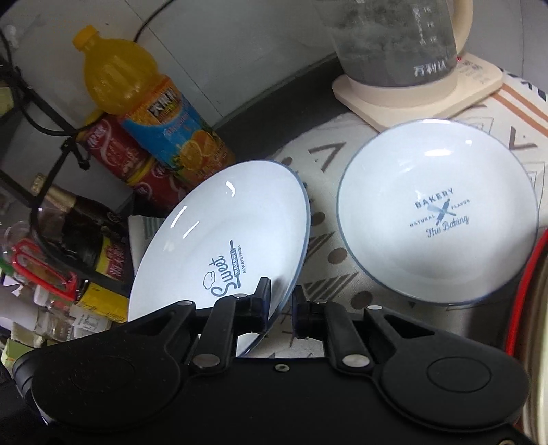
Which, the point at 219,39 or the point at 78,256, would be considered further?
the point at 219,39

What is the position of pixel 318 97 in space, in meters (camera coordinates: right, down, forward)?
(0.054, -0.185, 0.331)

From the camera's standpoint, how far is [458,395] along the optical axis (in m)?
0.036

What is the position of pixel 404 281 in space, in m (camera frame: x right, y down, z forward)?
(0.087, 0.040, 0.161)

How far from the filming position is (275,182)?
187 mm

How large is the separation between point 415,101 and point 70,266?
376 millimetres

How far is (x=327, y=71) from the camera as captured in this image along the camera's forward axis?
1.068 ft

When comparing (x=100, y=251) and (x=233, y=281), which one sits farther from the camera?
(x=100, y=251)

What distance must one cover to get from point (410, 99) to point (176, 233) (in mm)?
271

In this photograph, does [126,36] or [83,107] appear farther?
[83,107]

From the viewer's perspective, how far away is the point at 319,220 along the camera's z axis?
0.783ft

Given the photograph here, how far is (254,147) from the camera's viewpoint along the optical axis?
0.337m

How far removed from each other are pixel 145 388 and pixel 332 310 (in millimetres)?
67

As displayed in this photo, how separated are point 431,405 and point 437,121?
0.781 ft

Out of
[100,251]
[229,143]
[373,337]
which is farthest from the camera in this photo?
[229,143]

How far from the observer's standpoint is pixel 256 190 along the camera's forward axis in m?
0.201

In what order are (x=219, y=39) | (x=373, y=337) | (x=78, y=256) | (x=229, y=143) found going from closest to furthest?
(x=373, y=337) < (x=78, y=256) < (x=219, y=39) < (x=229, y=143)

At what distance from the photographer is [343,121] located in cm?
28.8

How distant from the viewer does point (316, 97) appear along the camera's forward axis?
0.332 metres

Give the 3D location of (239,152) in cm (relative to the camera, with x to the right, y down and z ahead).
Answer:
(-5.9, -10.3, 34.5)

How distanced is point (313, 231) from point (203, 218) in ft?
0.334

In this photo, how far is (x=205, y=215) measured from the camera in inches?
8.93

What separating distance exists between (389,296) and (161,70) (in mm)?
365
